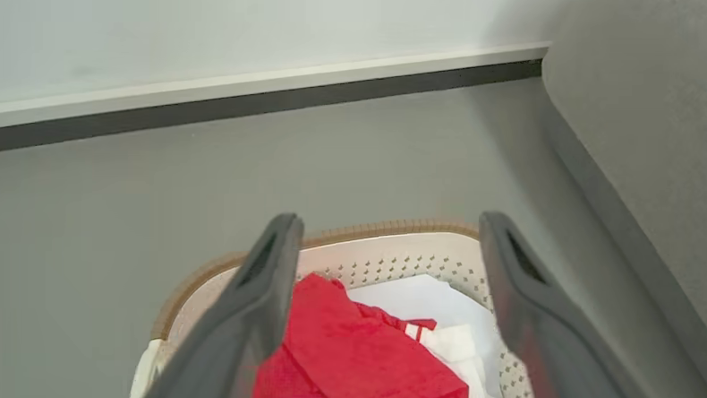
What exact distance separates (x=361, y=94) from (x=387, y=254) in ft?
1.09

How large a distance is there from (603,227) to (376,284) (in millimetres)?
355

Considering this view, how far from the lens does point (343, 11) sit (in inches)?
21.10

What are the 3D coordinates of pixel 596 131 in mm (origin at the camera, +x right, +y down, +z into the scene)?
(280, -78, 485)

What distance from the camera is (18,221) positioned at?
508 millimetres

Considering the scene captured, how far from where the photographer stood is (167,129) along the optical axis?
1.969 feet

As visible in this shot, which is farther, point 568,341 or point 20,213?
point 20,213

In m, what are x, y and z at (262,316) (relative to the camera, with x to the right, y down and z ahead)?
(-0.017, 0.022, 0.081)

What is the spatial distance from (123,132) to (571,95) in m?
0.57

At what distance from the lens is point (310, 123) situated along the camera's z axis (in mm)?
633

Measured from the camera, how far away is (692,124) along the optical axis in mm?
375

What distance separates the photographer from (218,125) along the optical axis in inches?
24.22

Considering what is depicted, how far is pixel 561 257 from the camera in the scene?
0.55 metres

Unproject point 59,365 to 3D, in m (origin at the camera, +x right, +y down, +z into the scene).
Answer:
(-0.284, 0.161, 0.431)

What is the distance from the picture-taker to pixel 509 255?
88mm

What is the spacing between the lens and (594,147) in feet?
1.61

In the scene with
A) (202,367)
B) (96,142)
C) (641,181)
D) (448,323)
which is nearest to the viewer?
(202,367)

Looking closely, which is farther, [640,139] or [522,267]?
[640,139]

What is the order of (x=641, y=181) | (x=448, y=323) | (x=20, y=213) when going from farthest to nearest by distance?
(x=20, y=213) → (x=641, y=181) → (x=448, y=323)

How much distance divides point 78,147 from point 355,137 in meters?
0.36

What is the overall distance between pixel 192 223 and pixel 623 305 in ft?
1.75

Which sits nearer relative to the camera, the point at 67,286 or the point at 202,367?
the point at 202,367

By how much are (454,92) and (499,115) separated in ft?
0.27
